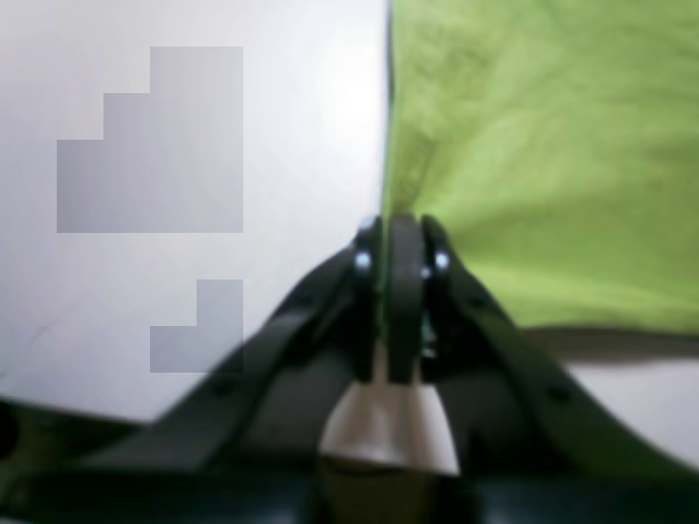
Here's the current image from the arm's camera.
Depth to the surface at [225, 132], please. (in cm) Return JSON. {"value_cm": 16.5}
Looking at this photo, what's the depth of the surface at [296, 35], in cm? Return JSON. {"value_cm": 16.9}
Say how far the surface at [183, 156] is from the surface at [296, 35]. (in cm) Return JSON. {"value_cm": 6.9}
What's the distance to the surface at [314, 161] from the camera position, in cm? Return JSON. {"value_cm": 15.9}
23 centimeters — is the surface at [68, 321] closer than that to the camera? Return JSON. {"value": true}
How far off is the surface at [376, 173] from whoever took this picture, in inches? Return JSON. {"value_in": 6.1}
